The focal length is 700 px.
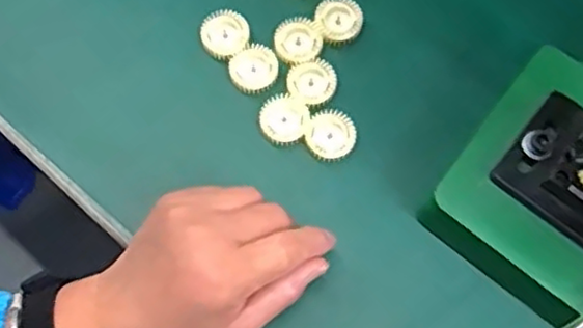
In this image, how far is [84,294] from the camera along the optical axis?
1.285ft

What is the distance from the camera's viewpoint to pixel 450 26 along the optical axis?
18.66 inches

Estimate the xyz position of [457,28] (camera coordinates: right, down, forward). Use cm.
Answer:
(11.4, -9.3, 47.3)

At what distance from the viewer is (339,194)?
0.439m

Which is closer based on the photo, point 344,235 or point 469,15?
point 344,235

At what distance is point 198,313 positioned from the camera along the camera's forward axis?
1.165ft

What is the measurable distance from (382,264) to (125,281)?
0.153 m

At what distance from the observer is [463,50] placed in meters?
0.467

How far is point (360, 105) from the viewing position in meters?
0.449

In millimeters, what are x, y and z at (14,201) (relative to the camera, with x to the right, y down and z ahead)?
(-465, 62, 1162)

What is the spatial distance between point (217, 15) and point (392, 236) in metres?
0.184

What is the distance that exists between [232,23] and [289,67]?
49 millimetres

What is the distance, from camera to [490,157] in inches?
15.79

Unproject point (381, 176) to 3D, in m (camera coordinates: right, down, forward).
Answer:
(0.057, 0.008, 0.441)

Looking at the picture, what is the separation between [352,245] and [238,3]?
0.178m

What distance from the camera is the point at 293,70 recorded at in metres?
0.451

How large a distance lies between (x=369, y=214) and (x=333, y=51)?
0.110m

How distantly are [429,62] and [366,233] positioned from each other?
0.122m

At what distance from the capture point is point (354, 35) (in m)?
0.462
